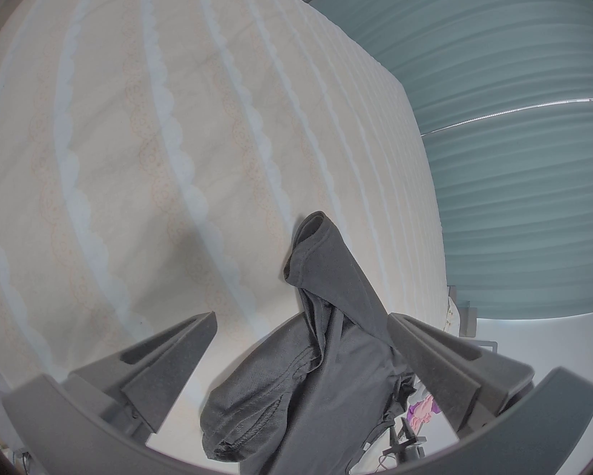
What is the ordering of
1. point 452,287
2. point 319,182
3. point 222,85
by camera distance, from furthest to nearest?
point 452,287 > point 319,182 > point 222,85

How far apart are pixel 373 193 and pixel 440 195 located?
4.306 feet

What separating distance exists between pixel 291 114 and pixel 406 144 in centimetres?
56.3

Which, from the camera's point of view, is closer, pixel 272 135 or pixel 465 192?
pixel 272 135

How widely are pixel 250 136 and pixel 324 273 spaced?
0.477 ft

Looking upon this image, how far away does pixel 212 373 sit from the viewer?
0.400ft

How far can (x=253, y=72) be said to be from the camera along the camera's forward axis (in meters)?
0.16

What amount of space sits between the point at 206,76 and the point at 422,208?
2.302ft

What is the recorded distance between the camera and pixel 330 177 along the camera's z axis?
0.23 meters

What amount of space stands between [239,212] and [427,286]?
2.298 feet

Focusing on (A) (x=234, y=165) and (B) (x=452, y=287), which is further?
(B) (x=452, y=287)

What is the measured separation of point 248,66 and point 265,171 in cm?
12.7

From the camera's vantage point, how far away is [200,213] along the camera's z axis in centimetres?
12.8

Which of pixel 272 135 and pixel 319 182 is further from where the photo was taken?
pixel 319 182

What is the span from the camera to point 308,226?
0.18 meters

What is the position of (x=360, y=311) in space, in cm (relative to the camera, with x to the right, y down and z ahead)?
(7.8, 9.3, 21.6)

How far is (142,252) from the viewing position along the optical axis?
0.330 ft

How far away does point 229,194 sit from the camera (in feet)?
0.47

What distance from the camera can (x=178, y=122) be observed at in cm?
11.3

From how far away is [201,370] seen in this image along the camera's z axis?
0.383 feet

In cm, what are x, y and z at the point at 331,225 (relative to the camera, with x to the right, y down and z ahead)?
(3.4, -1.2, 17.6)

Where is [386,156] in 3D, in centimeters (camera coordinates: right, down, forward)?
(20.3, -18.1, 37.2)

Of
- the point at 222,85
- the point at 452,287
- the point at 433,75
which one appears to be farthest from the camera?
the point at 452,287
